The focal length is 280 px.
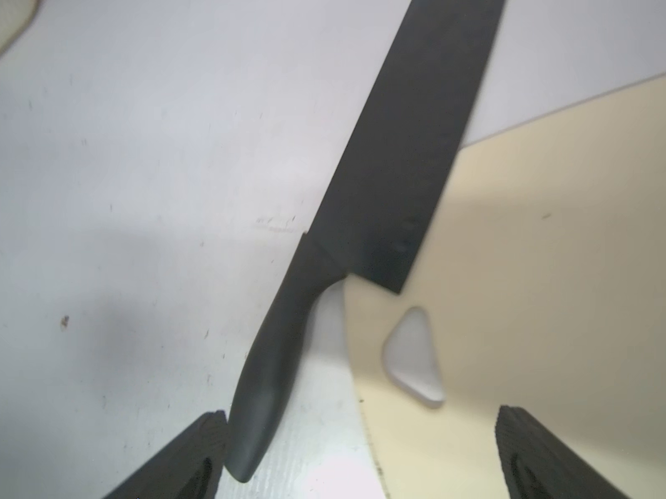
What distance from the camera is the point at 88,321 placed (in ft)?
0.694

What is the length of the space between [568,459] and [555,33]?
19.3 centimetres

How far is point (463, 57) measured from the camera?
0.544 feet

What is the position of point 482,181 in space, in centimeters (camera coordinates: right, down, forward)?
(8.1, -3.4, 15.4)

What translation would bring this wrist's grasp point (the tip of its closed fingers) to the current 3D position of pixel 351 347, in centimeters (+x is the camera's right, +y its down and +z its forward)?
(0.8, -0.1, 6.3)

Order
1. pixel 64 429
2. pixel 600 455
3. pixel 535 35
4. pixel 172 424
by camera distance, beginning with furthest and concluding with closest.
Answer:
pixel 64 429 → pixel 172 424 → pixel 535 35 → pixel 600 455

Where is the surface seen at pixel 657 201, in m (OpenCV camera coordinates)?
(0.150, -0.021, 0.133)

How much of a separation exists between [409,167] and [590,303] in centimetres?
10.6

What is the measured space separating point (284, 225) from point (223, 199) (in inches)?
2.06

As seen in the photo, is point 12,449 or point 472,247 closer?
point 472,247

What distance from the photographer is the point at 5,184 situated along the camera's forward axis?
263mm

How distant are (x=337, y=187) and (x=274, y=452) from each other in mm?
151

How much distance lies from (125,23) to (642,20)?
14.71 inches

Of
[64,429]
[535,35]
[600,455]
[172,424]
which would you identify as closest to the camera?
[600,455]

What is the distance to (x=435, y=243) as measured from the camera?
155mm

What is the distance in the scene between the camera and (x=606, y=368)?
0.416 feet

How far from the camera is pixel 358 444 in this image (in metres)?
0.148

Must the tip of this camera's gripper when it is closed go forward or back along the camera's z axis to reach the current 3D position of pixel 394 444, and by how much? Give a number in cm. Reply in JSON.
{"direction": "forward", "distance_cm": 5.0}

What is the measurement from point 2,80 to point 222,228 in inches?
12.99

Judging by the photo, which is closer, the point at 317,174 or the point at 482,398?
the point at 482,398

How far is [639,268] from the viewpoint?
13.0 centimetres

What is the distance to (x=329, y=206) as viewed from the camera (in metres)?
0.173

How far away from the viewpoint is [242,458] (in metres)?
0.149

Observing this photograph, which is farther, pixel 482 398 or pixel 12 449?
pixel 12 449

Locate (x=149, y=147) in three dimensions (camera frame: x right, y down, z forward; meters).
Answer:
(-0.148, -0.076, 0.222)

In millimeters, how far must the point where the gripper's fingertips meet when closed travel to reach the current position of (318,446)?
79

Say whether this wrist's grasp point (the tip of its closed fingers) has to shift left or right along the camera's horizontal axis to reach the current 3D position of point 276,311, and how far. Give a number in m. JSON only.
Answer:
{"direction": "left", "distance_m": 0.035}
